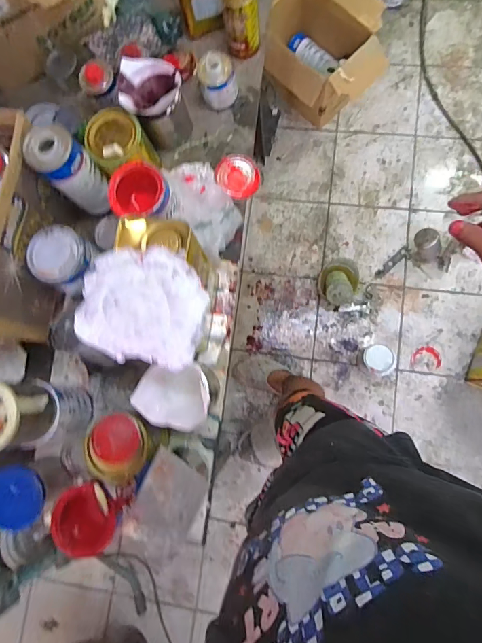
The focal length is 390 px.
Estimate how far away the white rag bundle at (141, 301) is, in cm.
51.7
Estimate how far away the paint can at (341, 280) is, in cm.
138.8
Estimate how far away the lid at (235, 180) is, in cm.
79.5
